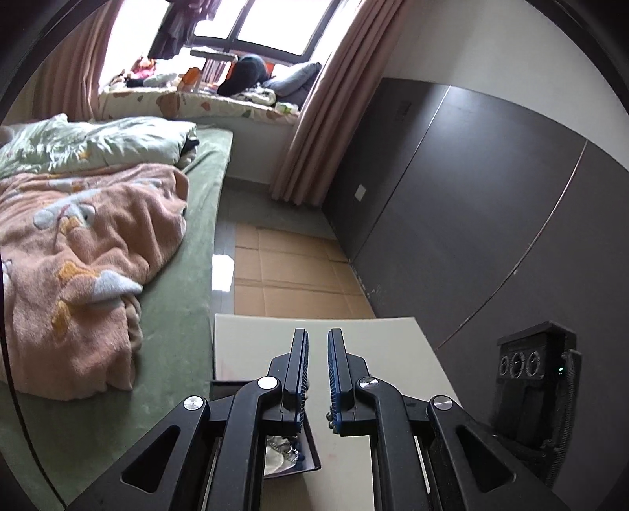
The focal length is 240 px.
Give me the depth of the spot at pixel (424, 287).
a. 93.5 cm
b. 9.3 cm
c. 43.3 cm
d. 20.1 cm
a
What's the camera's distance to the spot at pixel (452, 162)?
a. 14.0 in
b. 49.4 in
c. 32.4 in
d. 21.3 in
c
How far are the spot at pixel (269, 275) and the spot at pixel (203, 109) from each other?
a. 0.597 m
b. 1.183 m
b
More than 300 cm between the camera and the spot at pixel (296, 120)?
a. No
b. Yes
a
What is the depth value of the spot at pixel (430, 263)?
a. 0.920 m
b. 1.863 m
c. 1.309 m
a
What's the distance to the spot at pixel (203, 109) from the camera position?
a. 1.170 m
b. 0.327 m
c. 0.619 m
a
